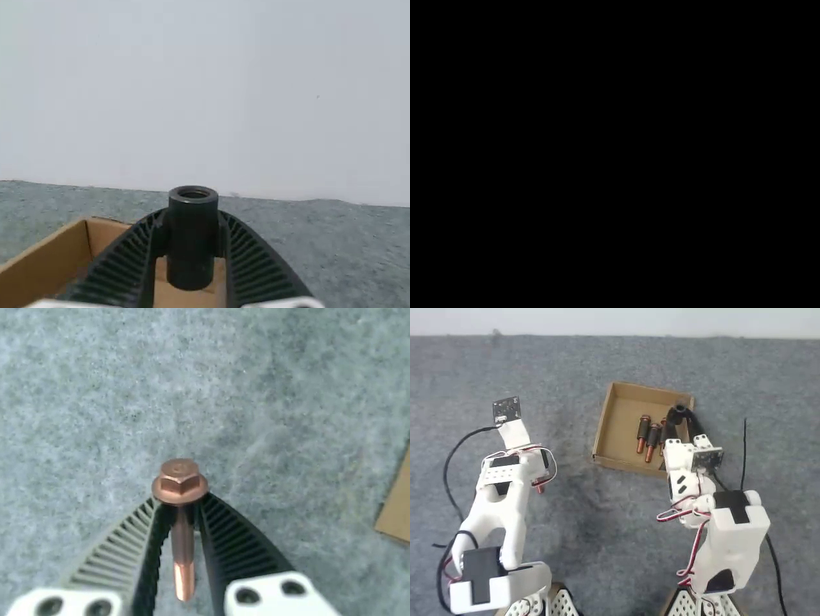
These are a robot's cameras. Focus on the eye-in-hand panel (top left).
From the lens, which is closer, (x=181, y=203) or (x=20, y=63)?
(x=181, y=203)

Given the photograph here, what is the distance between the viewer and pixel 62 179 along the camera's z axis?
16.75 inches

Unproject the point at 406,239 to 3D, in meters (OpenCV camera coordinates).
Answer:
(0.204, 0.087, 0.304)

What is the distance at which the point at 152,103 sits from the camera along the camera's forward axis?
379mm

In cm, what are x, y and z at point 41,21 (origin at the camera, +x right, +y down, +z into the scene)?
(-19.3, -15.5, 36.3)

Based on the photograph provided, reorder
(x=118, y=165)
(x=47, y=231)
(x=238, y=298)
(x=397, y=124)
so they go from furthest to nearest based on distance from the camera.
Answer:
(x=118, y=165)
(x=397, y=124)
(x=47, y=231)
(x=238, y=298)

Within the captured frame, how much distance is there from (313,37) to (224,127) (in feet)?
0.465

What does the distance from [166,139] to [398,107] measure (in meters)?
0.279

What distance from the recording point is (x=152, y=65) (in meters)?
0.364

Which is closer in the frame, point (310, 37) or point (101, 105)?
point (310, 37)

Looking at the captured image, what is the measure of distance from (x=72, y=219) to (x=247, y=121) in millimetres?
227

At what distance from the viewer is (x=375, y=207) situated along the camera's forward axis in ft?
1.243

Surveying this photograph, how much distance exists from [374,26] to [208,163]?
0.798 ft

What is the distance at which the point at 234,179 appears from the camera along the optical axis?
1.303 ft

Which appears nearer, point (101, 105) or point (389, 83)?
point (389, 83)

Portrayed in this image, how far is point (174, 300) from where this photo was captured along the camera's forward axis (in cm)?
21.9

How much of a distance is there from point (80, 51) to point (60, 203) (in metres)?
0.183

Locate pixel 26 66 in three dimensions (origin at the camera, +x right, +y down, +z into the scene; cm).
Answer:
(-22.1, -10.8, 38.2)

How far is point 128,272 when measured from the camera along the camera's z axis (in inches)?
3.39

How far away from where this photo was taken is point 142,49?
0.360 m

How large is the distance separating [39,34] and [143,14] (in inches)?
5.13

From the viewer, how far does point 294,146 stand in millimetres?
375

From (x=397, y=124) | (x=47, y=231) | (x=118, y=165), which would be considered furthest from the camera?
(x=118, y=165)
